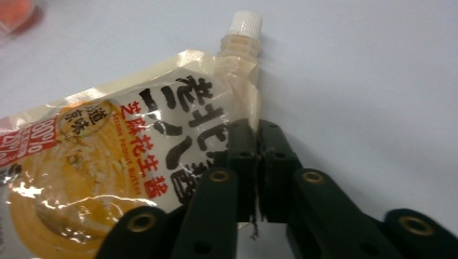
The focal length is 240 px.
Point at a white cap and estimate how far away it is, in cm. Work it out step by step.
Position in the image: (246, 22)
Endpoints: (232, 21), (260, 27)
Size in the image = sqrt((260 - 232)^2 + (27 - 21)^2) = 29 px
Physical size ≈ 1.4 cm
Depth = focal length * physical size / size in the image = 240 * 1.4 / 29 = 11.6 cm
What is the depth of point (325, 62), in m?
0.13
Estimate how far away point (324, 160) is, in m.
0.11
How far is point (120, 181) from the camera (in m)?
0.09
